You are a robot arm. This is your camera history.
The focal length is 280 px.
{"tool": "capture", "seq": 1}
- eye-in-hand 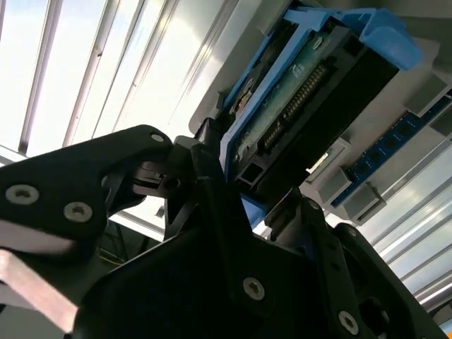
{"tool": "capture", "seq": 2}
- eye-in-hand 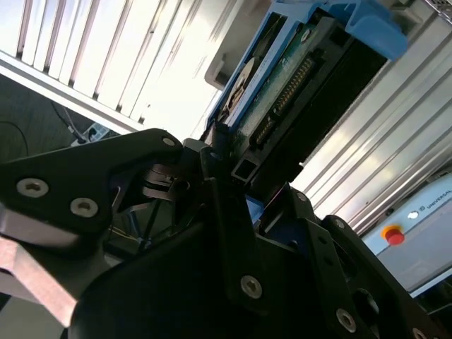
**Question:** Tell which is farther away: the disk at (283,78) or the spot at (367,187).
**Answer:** The spot at (367,187).

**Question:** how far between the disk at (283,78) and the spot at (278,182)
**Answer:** About 1.8 inches.

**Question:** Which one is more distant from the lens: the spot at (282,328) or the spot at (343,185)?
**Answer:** The spot at (343,185).

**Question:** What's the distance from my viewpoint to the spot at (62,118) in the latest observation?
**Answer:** About 54.2 inches.

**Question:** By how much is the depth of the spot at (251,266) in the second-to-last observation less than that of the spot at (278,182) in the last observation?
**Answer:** 2.1 inches.

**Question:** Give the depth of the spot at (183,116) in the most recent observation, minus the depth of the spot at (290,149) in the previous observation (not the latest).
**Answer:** 14.0 inches.

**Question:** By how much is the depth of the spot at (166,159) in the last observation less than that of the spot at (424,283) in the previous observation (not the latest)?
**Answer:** 10.4 inches.

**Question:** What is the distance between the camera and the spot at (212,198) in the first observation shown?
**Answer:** About 3.5 inches.

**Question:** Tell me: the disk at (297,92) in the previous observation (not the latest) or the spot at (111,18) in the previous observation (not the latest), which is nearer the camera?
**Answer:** The disk at (297,92) in the previous observation (not the latest).

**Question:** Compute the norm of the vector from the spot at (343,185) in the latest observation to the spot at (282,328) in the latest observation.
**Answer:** About 19.4 inches.

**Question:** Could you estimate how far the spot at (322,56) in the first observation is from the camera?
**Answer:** About 3.7 inches.

